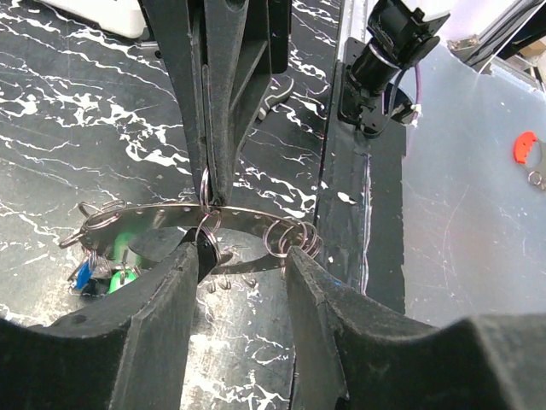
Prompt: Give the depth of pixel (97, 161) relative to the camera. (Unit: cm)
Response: Around 34.6 cm

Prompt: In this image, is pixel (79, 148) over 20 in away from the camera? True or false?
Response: False

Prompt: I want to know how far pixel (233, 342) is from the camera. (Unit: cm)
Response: Around 32.0 cm

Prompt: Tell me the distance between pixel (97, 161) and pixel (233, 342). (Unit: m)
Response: Around 0.213 m

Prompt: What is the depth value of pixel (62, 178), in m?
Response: Around 0.323 m

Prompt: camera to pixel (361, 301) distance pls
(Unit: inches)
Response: Around 3.5 in

